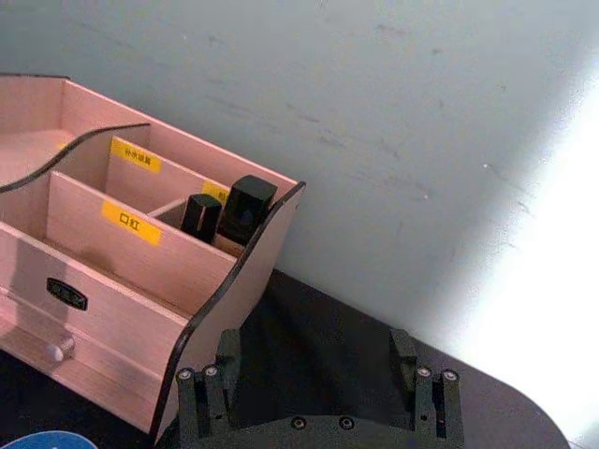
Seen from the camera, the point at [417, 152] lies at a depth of 0.377 meters.
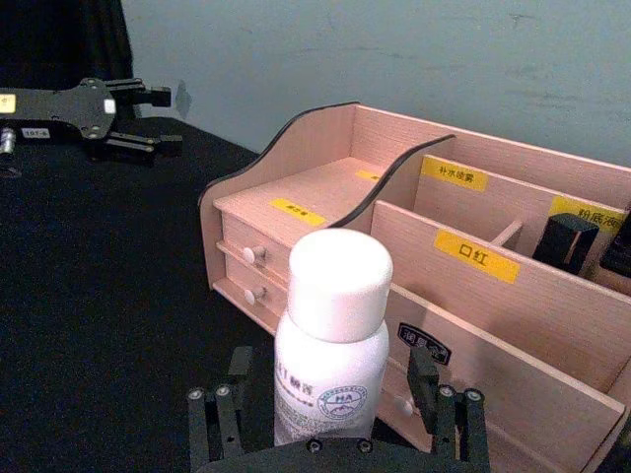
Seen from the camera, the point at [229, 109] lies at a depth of 0.687 meters.
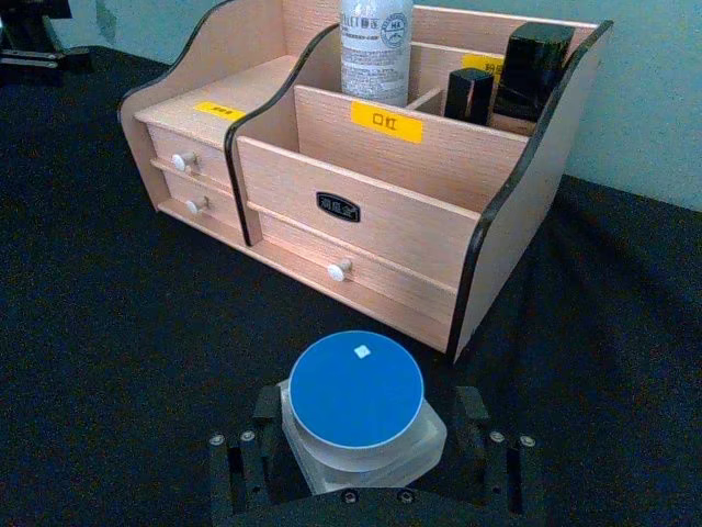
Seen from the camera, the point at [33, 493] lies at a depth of 0.198 meters.
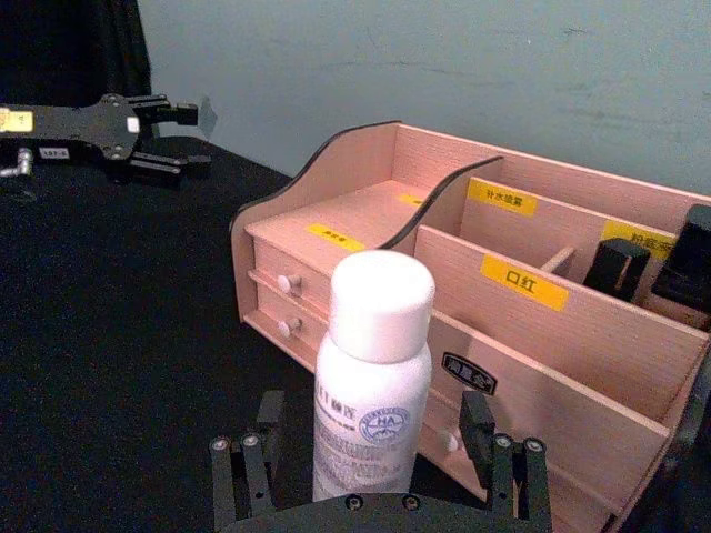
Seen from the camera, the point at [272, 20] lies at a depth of 0.599 meters.
